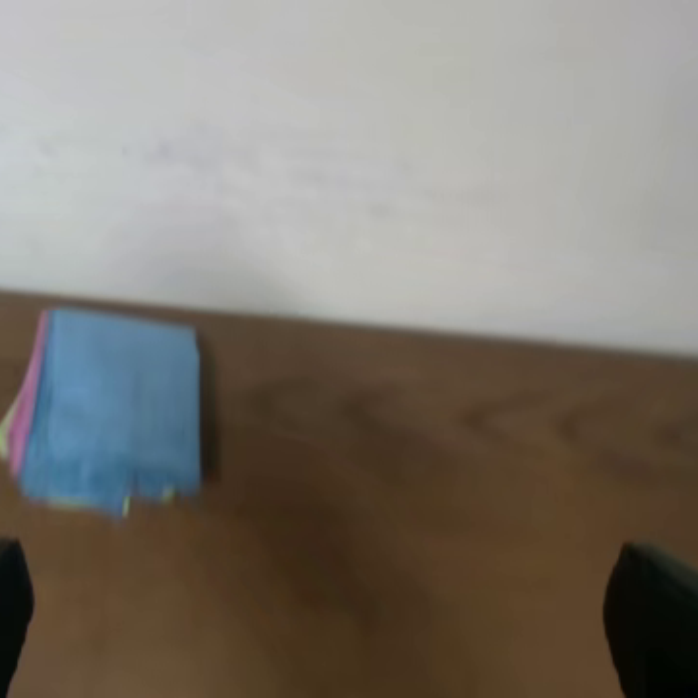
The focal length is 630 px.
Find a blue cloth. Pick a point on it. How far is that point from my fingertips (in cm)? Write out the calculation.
Where the fingertips would meet: at (306, 572), depth ≈ 9.5 cm
Blue cloth: at (117, 415), depth ≈ 43.4 cm
Ahead = object depth − fingertip depth = 43.4 − 9.5 = 33.9 cm
Right of the fingertips ≈ -13.4 cm
Down from the fingertips ≈ 1.2 cm
Distance = √(ahead² + right² + down²) = √(33.9² + (-13.4)² + 1.2²) = 36.5 cm
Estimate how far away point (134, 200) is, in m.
0.580
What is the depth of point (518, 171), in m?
0.547
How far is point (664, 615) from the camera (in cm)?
8.0
